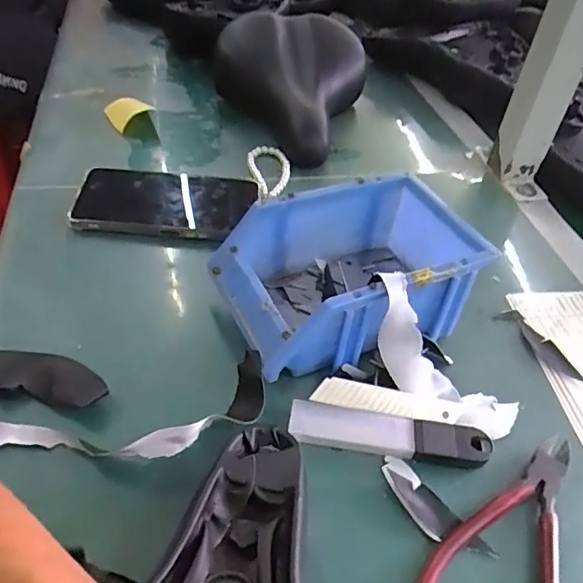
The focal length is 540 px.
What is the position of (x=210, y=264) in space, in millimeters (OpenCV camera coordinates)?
(-63, -21, 422)

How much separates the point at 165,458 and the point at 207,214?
9.60 inches

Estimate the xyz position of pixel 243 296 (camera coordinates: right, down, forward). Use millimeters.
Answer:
(-34, 3, 386)

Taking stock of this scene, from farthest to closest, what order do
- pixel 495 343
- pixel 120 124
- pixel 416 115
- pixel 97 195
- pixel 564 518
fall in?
1. pixel 416 115
2. pixel 120 124
3. pixel 97 195
4. pixel 495 343
5. pixel 564 518

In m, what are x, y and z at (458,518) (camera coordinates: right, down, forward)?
(0.098, 0.133, 0.316)

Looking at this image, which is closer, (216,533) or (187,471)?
(216,533)

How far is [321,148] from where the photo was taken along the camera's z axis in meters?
0.602

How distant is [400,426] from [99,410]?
0.194 m

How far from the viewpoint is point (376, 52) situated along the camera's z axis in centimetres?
85.8

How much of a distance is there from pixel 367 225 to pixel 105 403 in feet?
0.844

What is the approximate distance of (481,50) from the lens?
82.3 centimetres

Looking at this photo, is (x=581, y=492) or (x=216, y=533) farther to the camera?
(x=581, y=492)

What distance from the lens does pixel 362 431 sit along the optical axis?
0.348 m

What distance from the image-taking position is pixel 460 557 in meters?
0.303

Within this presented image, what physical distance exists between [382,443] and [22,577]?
225mm

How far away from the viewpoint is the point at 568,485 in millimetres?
332

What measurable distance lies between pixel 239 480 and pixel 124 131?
1.583 feet

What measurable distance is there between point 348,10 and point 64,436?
1.009 m

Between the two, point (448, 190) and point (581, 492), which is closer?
point (581, 492)

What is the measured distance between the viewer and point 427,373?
0.379 m

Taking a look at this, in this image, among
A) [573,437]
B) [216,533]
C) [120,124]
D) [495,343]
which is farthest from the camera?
[120,124]

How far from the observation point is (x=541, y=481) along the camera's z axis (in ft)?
1.084

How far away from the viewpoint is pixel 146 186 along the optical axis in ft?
1.685
